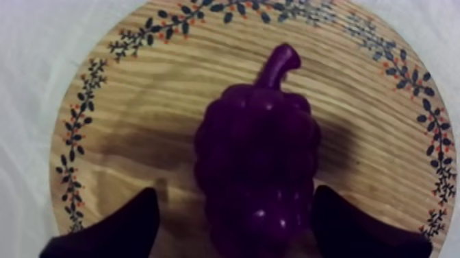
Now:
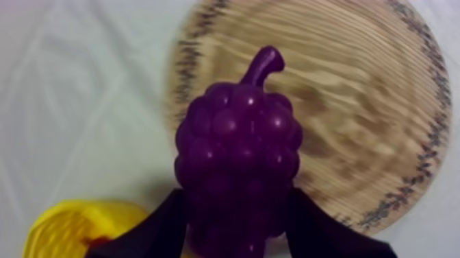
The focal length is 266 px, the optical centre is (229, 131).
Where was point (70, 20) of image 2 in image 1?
out of view
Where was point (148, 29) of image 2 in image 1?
[37, 143]
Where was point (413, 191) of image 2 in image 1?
out of view
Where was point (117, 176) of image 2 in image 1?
out of view
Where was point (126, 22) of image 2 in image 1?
[16, 133]
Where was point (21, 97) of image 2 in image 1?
out of view
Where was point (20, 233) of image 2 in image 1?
out of view
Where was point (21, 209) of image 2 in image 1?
out of view
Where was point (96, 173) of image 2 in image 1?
out of view
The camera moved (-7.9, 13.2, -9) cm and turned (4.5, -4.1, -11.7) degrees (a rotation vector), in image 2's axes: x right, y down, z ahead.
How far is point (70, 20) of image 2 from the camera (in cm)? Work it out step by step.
Same point in image 1: out of view, so can't triangulate
Estimated depth ≈ 37.1 cm
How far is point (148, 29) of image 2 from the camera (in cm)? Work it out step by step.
Same point in image 1: (37, 143)
Lens distortion: too large to triangulate
Estimated depth ≈ 33.6 cm
